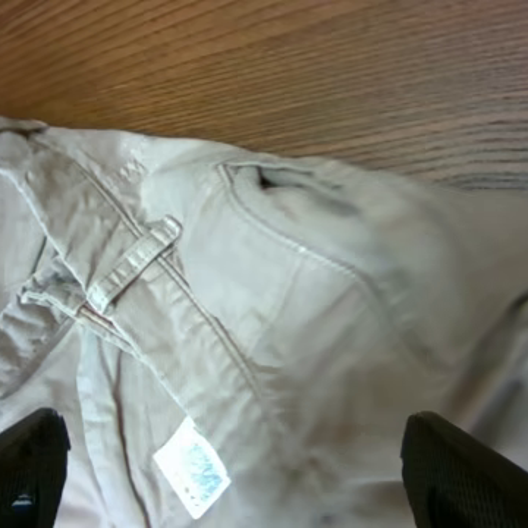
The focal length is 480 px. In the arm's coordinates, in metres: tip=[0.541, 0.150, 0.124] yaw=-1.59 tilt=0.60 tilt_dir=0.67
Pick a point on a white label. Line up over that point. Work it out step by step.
White label: at (187, 459)
Going straight down, the gripper lands at: (344, 351)
Offset right in the image ~ -0.072 m
Offset up in the image ~ -0.054 m
Image right, in the arm's axes = (cos(yaw), sin(yaw)) = (cos(-1.59), sin(-1.59)) = (-0.019, -1.000)
Image up, in the arm's axes = (-sin(yaw), cos(yaw)) = (1.000, -0.019)
Move = offset right * image right + offset up * image up = -0.072 * (-0.019, -1.000) + (-0.054) * (1.000, -0.019) = (-0.053, 0.073) m
New position = tip + move = (0.541, 0.150) + (-0.053, 0.073) = (0.488, 0.223) m
Length of the move = sqrt((-0.053)**2 + 0.073**2) = 0.090 m
Lined up before the move (within 0.02 m)? 0.090 >= 0.02, so no
